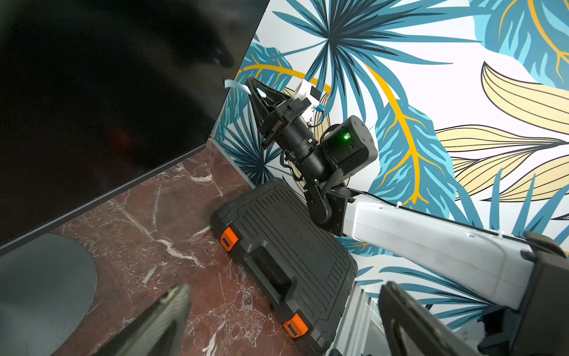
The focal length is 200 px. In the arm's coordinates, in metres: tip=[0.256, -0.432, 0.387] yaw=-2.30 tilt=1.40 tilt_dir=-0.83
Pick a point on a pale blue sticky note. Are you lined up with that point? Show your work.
Pale blue sticky note: pixel (231, 84)
Spot straight below the gripper: below the image
Error right in the image ≈ -0.080 m
Error up in the image ≈ 0.313 m
Image right, in the arm's axes = (cos(yaw), sin(yaw)) = (cos(-2.30), sin(-2.30)) = (-0.666, -0.746)
Image up, in the arm's axes = (-sin(yaw), cos(yaw)) = (0.746, -0.666)
Move = error right · image right + error up · image up = -0.080 · (-0.666, -0.746) + 0.313 · (0.746, -0.666) = (0.287, -0.149) m
Goal = tip + move = (0.256, -0.432) + (0.287, -0.149) = (0.543, -0.581) m
Distance to move = √(0.287² + (-0.149)²) = 0.323 m
Lined up (within 0.02 m)? 0.323 ≥ 0.02, so no
